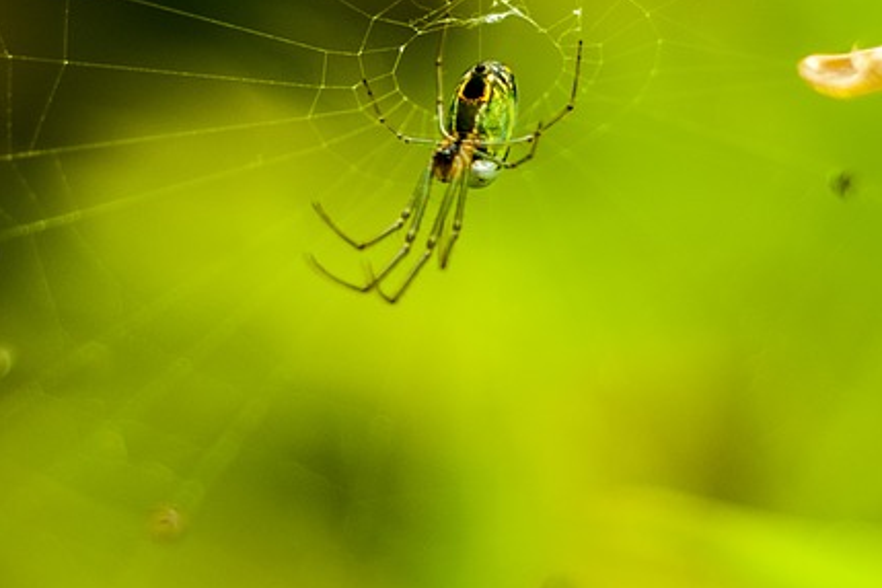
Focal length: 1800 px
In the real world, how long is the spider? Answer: Approx. 18 millimetres.
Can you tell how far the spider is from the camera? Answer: Approx. 95 millimetres.
